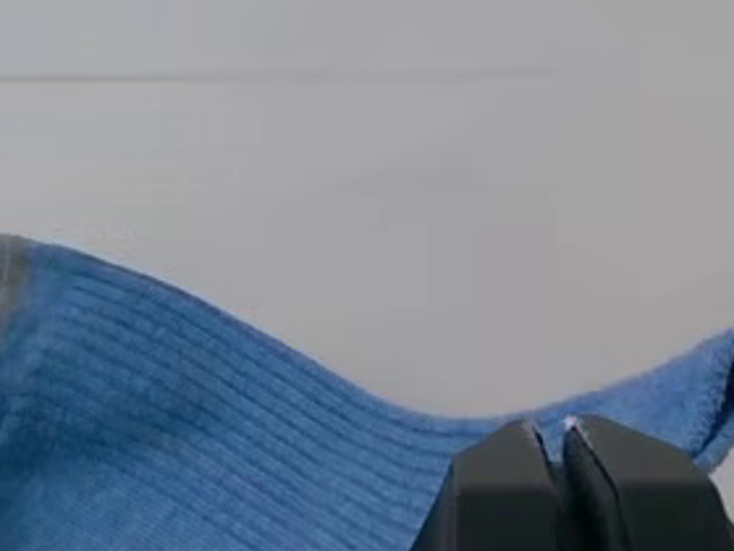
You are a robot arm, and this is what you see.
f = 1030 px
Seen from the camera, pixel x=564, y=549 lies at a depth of 0.07 m.
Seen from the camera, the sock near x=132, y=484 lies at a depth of 0.18 m.
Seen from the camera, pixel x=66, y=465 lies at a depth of 0.19 m.
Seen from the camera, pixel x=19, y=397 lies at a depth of 0.19 m.
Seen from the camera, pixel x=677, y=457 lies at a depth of 0.08 m.
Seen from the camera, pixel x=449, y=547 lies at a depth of 0.07 m.
